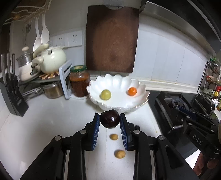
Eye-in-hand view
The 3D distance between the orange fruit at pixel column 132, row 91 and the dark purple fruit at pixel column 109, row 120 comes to 32 centimetres.
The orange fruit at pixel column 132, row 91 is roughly 4 centimetres across.
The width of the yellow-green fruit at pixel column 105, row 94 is 5 centimetres.
